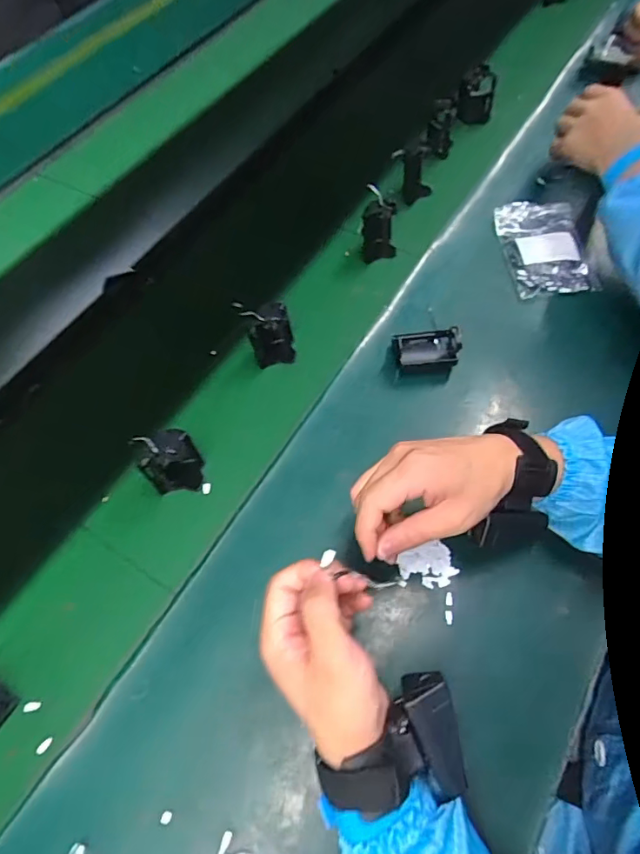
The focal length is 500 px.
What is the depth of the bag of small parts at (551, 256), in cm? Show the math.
Endpoints: (527, 201), (559, 295)
Physical span ≈ 12.3 cm
Span in pixels = √((559 - 527)² + (295 - 201)²) = 99 px
Distance from the camera = focal length × physical span / span in pixels = 500 × 12.3 / 99 = 62.1 cm
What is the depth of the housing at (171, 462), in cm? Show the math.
Endpoints: (135, 461), (204, 461)
Physical span ≈ 6.9 cm
Span in pixels = 204 - 135 = 69 px
Distance from the camera = focal length × physical span / span in pixels = 500 × 6.9 / 69 = 50.0 cm
